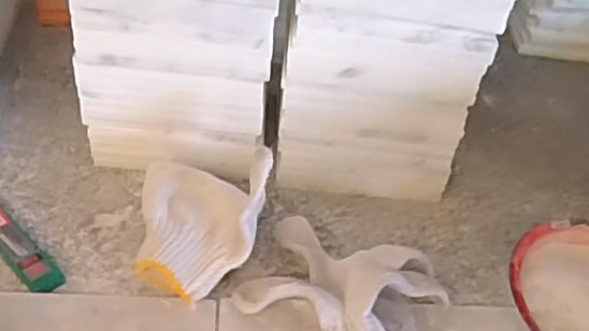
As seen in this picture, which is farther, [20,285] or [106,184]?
[106,184]

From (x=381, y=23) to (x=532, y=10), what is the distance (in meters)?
0.397

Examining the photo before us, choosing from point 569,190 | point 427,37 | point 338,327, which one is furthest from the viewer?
point 569,190

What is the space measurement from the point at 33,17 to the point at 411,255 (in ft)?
1.684

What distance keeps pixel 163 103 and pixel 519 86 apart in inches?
17.64

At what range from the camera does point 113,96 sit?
1.842 ft

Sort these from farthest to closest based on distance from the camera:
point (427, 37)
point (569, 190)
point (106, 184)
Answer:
point (569, 190), point (106, 184), point (427, 37)

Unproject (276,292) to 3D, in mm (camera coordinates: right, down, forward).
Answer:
(-12, 89, 476)

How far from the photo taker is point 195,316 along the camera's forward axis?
49.1 centimetres

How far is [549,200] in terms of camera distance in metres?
0.653

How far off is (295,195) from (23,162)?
0.247m

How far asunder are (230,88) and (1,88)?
0.930 feet

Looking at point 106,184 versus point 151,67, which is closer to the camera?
point 151,67

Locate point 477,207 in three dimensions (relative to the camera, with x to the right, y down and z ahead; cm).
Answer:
(17.0, 3.9, 63.2)

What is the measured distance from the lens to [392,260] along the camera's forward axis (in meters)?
0.512

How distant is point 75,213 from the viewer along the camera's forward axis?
0.568 m

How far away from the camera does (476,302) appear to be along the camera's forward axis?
55.1 centimetres

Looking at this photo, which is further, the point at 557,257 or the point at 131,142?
the point at 131,142

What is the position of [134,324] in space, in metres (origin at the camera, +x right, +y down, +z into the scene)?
(-0.113, 0.112, 0.480)

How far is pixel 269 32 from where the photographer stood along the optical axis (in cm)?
51.6

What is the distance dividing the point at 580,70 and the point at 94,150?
59.9 cm

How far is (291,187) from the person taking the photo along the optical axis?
2.029 feet

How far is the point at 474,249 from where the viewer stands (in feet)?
1.937
